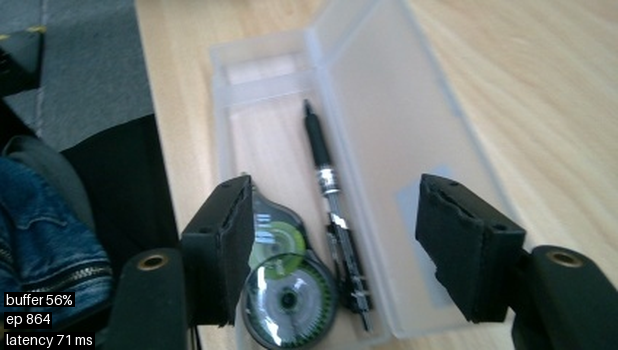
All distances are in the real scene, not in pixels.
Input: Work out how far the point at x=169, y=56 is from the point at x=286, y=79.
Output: about 101 millimeters
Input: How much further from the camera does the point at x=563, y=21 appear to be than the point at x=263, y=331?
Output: about 93 millimeters
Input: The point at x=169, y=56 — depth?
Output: about 257 millimeters
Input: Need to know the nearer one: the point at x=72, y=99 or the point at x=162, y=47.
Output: the point at x=162, y=47
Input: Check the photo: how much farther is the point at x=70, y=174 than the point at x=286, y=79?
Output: about 40 millimeters
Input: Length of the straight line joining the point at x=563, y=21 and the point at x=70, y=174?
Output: about 430 millimeters
